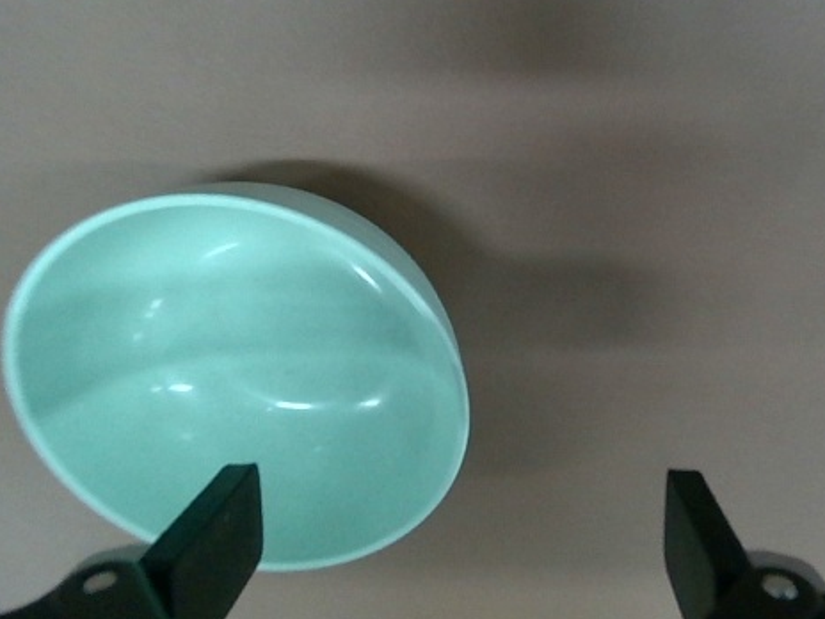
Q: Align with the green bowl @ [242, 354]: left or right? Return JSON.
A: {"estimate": "left"}
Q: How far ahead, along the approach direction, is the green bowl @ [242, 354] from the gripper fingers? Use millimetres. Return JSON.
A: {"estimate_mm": 91}
